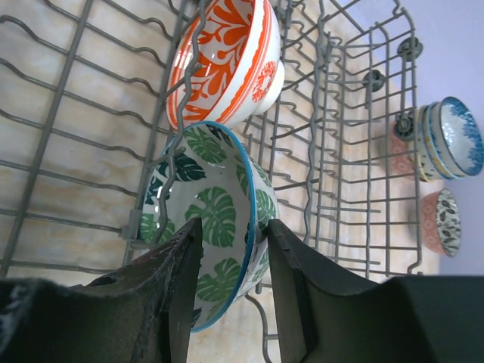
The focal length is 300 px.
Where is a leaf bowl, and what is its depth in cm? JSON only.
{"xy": [221, 187], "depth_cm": 22.2}
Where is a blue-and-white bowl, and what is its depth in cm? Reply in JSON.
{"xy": [459, 147], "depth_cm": 46.1}
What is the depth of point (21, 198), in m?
0.186
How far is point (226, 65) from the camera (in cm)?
25.6
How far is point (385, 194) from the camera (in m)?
0.488
